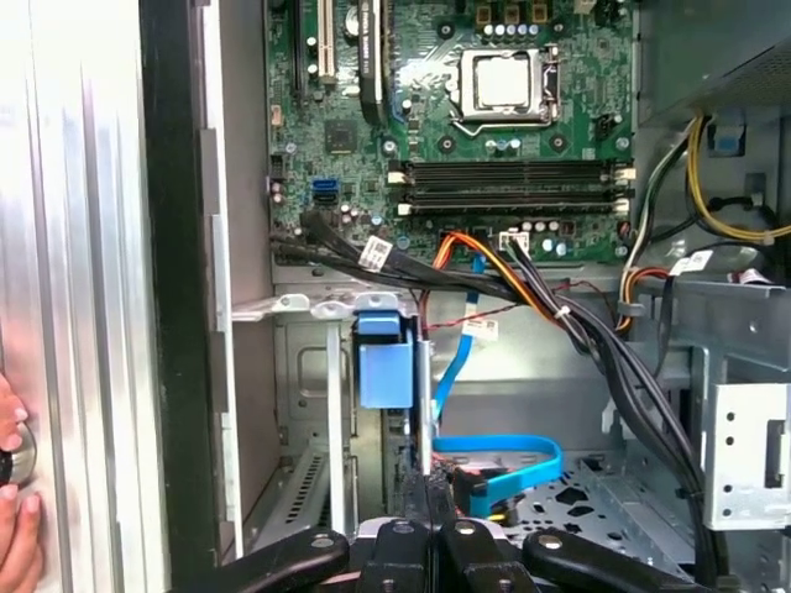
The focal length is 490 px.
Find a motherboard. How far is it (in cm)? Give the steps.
Pixel: (429, 117)
Edges: (270, 132), (630, 132)
Apparent size = 630 - 270 = 360 px
True size ≈ 24.3 cm
Distance = focal length · true size / apparent size = 490 · 24.3 / 360 = 33.1 cm
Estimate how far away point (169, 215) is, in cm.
17.7
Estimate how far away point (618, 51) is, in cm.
32.4
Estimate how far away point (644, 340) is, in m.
0.299
